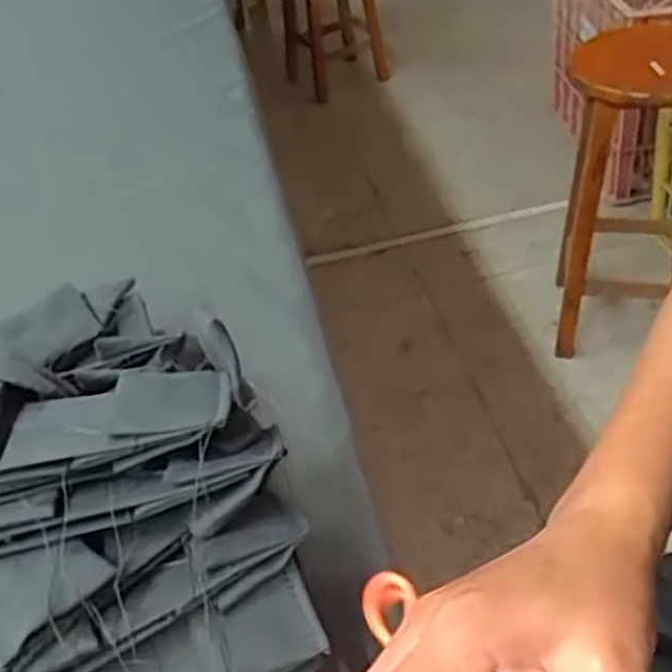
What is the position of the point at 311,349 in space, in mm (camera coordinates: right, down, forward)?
(-17, 10, 579)

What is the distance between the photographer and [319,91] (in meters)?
2.488

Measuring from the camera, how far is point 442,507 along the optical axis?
1.408 meters

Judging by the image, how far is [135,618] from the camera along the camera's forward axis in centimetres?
33.1

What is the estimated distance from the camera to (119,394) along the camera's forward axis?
36.3 cm

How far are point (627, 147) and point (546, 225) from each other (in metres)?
0.268

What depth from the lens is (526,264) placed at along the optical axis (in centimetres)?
189.3

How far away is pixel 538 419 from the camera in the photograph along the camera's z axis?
1.553m

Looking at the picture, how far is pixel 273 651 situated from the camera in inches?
13.32

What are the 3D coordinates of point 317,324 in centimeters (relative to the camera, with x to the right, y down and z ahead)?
(-1.4, -0.9, 61.3)

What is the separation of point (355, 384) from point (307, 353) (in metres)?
1.061

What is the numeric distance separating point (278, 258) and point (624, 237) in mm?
1285

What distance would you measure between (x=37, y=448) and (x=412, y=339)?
4.661 ft

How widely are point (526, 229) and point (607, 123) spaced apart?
2.097ft

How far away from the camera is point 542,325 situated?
1.749 m

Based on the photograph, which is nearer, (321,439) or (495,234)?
(321,439)

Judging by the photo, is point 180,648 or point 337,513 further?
point 337,513

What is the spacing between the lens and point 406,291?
1.839 metres

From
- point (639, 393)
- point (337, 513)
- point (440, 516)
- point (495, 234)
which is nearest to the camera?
point (639, 393)

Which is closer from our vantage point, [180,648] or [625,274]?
[180,648]

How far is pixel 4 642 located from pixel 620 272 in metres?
1.676

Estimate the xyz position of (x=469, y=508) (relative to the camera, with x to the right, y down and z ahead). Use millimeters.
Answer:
(233, 299, 1403)

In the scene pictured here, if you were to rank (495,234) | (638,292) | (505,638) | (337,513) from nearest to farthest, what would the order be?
(505,638)
(337,513)
(638,292)
(495,234)
